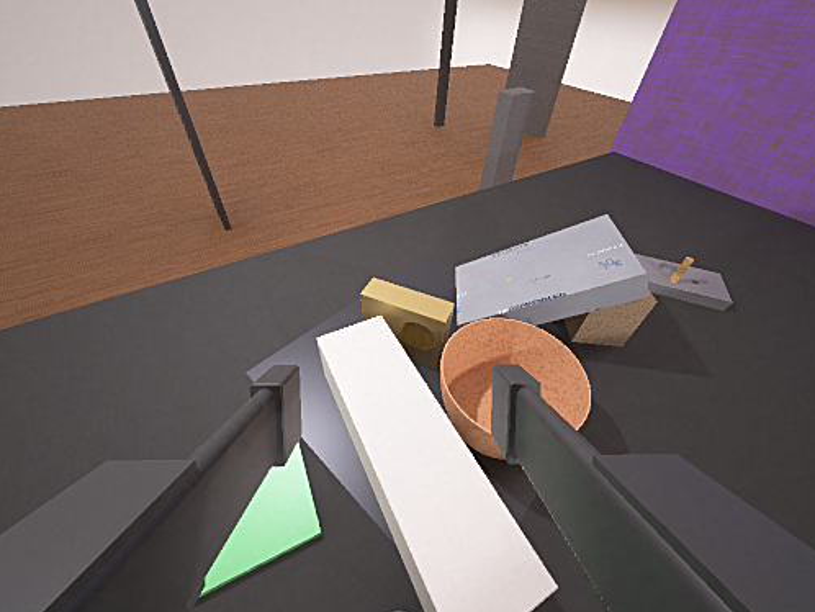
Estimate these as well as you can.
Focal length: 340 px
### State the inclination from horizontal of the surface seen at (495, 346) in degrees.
77

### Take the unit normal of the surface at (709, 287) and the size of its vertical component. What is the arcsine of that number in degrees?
89

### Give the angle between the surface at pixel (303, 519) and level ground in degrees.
0

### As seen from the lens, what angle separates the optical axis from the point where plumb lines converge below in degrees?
45

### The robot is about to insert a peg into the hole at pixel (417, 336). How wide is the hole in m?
0.040

